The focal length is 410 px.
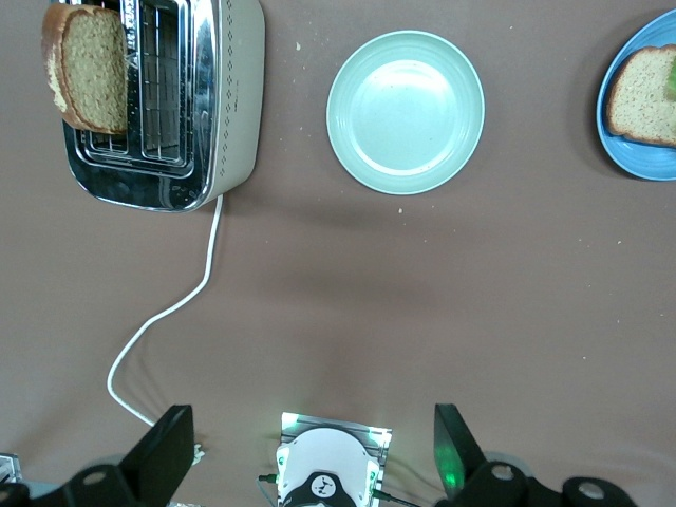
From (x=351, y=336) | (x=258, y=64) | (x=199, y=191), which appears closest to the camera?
(x=199, y=191)

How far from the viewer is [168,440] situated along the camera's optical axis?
0.128 meters

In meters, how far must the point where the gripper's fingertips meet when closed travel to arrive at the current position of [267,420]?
0.626

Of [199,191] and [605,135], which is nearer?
[199,191]

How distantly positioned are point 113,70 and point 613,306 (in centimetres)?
70.6

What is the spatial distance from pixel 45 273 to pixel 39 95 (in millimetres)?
277

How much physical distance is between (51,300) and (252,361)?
0.354 meters

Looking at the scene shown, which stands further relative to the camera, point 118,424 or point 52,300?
point 118,424

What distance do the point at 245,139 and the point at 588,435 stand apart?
72.5 cm

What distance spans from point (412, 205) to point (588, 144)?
0.794 ft

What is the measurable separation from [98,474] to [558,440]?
2.564ft

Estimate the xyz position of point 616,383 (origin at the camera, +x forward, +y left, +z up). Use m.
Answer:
(0.651, -0.442, -0.203)

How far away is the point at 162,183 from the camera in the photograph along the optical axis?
1.332 feet

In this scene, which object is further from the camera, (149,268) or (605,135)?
(149,268)

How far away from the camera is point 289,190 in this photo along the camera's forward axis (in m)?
0.585

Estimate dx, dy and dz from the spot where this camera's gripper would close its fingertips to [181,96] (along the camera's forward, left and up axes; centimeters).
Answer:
(21.3, 13.8, 21.2)

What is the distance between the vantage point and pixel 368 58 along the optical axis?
19.89 inches

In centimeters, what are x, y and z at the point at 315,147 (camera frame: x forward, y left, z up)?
(56.1, 3.6, 15.2)

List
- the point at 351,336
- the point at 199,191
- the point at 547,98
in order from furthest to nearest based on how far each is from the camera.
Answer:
1. the point at 351,336
2. the point at 547,98
3. the point at 199,191

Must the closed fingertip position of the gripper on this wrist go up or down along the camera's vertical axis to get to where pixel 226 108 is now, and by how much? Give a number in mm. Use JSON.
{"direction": "up", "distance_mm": 211}

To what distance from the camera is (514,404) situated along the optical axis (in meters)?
0.680

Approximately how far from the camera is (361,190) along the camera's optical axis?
0.578 m

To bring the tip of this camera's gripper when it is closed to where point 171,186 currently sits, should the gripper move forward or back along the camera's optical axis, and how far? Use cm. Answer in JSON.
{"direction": "forward", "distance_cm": 24.3}

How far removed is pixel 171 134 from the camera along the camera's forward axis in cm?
43.4

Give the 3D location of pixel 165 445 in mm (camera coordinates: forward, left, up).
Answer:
(126, 55, -58)

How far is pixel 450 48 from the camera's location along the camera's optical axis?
0.489 meters

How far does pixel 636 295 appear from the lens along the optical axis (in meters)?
0.599
